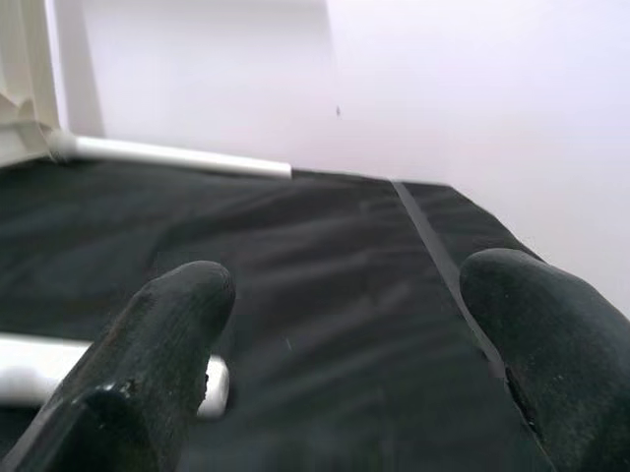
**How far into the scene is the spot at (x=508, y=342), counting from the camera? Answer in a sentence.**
The z-distance from the camera to the spot at (x=508, y=342) is 3 in.

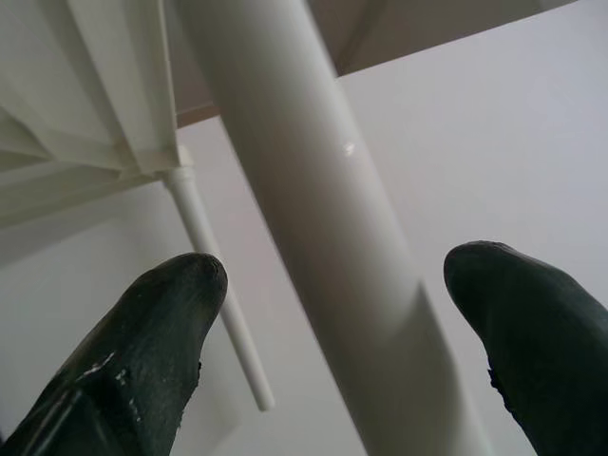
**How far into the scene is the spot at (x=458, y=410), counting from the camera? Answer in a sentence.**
The z-distance from the camera to the spot at (x=458, y=410) is 4 in.

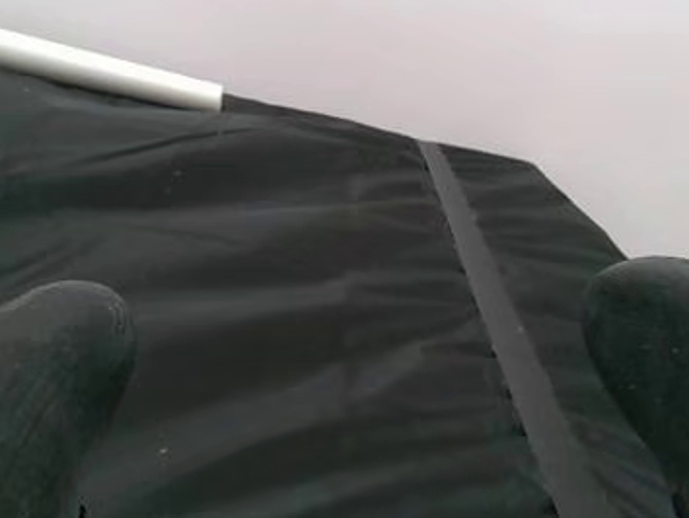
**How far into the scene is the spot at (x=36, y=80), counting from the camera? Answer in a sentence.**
The z-distance from the camera to the spot at (x=36, y=80) is 23 in.

